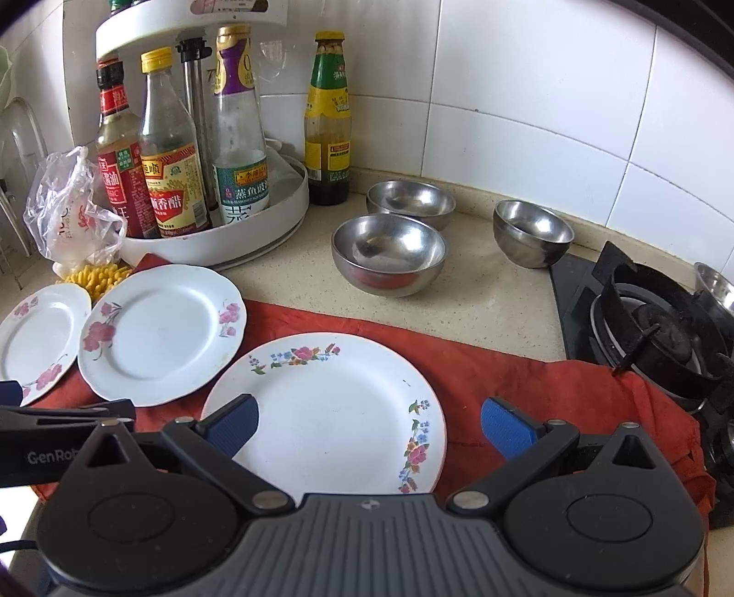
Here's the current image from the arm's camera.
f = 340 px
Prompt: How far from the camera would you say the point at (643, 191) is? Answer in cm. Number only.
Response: 39.7

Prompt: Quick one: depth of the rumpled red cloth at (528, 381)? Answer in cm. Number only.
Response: 27.9

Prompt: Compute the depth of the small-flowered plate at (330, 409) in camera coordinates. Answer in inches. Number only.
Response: 9.7

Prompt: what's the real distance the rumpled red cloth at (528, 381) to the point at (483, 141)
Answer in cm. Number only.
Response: 36.6

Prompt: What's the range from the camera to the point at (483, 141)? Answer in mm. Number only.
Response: 448

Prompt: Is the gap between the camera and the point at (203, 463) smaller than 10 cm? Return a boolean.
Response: true

